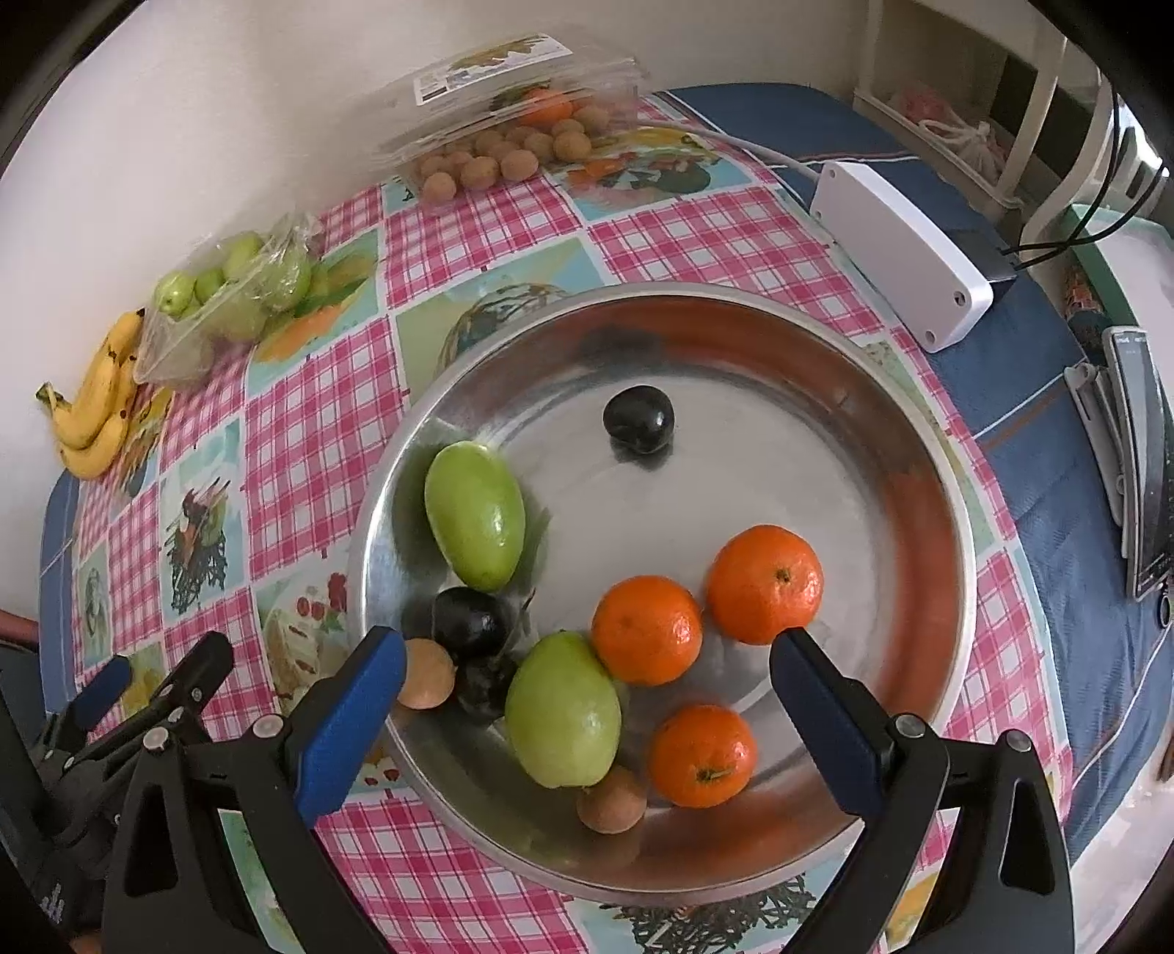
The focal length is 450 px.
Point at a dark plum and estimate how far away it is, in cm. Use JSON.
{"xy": [637, 419], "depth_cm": 16.5}
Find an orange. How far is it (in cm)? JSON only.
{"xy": [646, 627], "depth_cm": 13.2}
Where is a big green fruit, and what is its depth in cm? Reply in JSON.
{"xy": [560, 704], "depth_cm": 12.8}
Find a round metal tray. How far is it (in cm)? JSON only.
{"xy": [792, 435], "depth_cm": 16.9}
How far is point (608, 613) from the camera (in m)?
0.139
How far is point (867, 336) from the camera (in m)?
0.181
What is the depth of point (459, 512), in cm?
15.3
